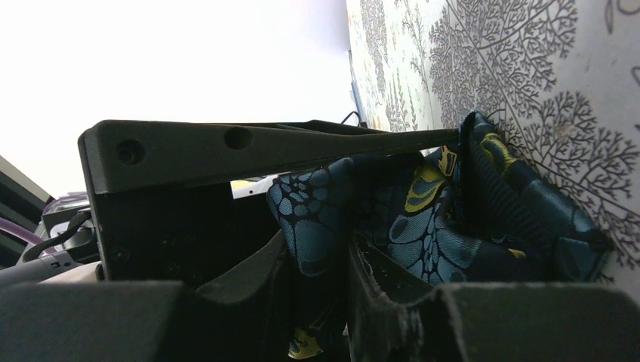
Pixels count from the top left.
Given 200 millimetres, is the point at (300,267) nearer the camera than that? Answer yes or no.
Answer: yes
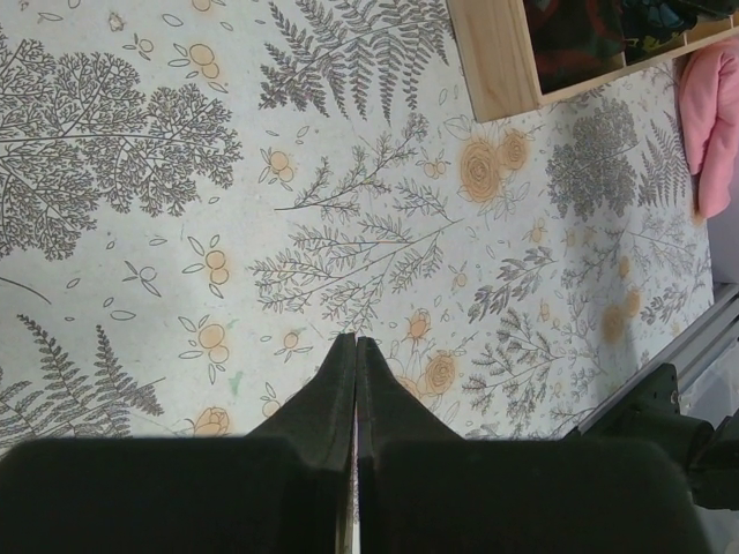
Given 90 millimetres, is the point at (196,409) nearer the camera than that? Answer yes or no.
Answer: no
